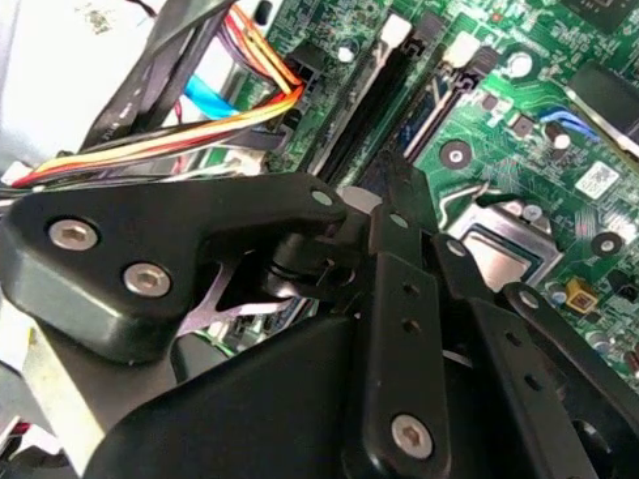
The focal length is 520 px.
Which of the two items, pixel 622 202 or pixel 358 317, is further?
pixel 622 202

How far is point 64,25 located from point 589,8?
0.620 feet

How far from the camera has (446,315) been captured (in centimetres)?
10.9

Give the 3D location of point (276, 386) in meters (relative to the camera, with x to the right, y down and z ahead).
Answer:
(-0.006, 0.020, 0.073)

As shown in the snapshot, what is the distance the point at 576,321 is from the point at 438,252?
137 mm

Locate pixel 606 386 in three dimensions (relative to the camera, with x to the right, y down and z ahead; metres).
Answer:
(0.057, 0.030, 0.100)

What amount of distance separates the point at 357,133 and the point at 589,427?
0.397 feet

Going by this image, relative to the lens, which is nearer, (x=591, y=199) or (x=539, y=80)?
(x=539, y=80)

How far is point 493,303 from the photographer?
4.59 inches

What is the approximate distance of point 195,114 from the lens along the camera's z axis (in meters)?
0.16

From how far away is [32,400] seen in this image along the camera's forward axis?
0.09 meters

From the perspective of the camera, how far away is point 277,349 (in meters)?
0.08

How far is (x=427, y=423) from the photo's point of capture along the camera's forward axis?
69 millimetres

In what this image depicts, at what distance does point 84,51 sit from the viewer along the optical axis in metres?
0.20

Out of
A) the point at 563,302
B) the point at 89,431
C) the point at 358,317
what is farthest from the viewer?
the point at 563,302

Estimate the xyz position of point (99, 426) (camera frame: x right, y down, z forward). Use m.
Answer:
(-0.027, 0.023, 0.067)

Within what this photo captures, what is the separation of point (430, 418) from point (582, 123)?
0.13 metres

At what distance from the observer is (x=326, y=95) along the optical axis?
18.3cm

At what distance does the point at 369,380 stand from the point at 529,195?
5.86 inches

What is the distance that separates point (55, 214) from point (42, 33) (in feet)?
0.53

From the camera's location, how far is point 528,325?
0.367ft

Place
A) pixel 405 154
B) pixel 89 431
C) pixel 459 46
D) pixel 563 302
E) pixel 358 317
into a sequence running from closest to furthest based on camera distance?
pixel 89 431, pixel 358 317, pixel 459 46, pixel 405 154, pixel 563 302

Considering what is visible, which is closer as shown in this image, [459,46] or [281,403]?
[281,403]
